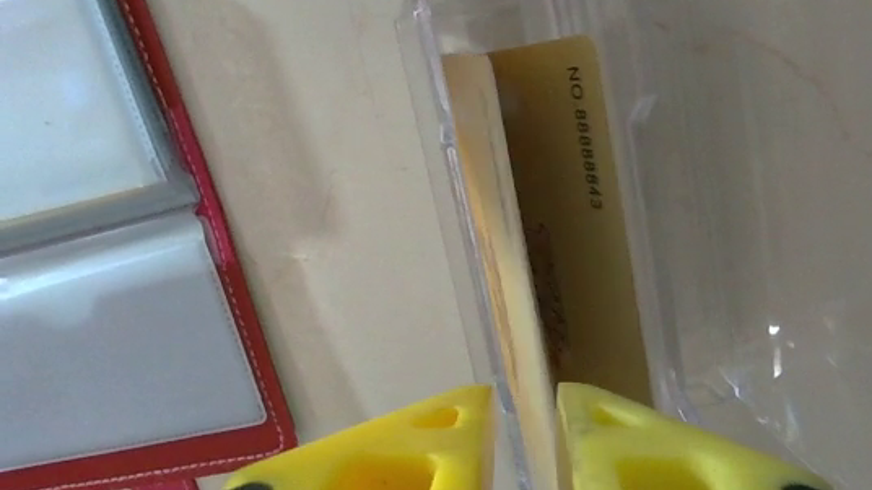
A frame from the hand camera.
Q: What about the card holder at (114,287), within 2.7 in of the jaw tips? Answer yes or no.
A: no
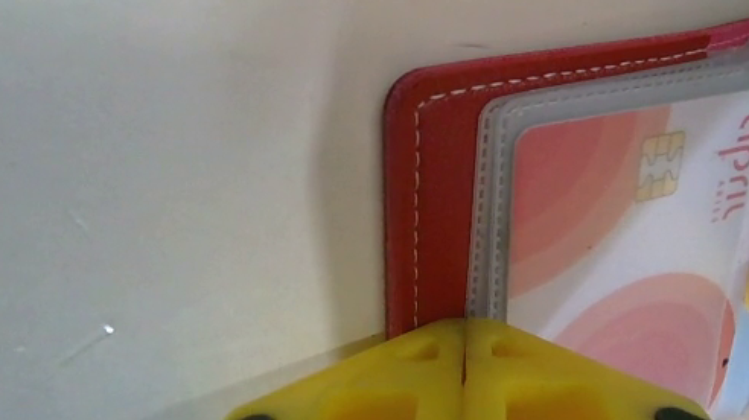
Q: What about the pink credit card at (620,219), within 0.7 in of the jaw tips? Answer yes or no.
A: no
